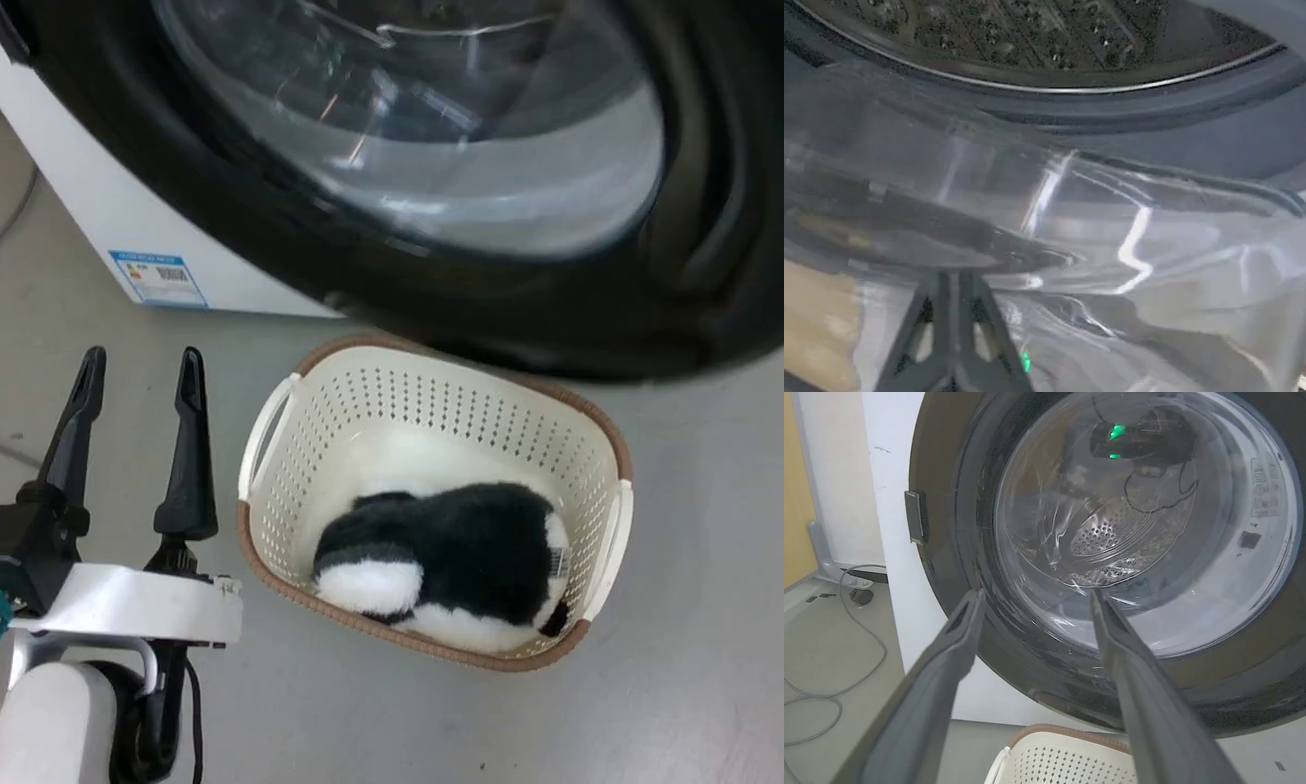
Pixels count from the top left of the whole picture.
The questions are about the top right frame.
How far off is the spot at (1105, 83) from whoever took this picture? Answer in inches. No need to be exact. Format: JSON
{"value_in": 18}
how far away is the spot at (1200, 151) from the camera in this shot
Answer in inches. No need to be exact. Format: JSON
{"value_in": 14}
Tell me the distance between the spot at (1061, 79) and the spot at (911, 9). Answer in inches. No need to be exact. Format: JSON
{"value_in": 5}
distance camera the spot at (922, 35)
Answer in inches. No need to be exact. Format: JSON
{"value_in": 19}
Give me the depth of the spot at (1061, 79). Answer in inches. No need to be exact. Format: JSON
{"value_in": 19}
Estimate the distance between the camera and the spot at (911, 9). Answer in inches. No need to be exact. Format: JSON
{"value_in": 19}
depth of the spot at (1111, 106)
Answer in inches. No need to be exact. Format: JSON
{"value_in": 17}
What's the distance between the spot at (1111, 106) and the spot at (1200, 151)? Answer in inches. No need to be exact. Format: JSON
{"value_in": 4}
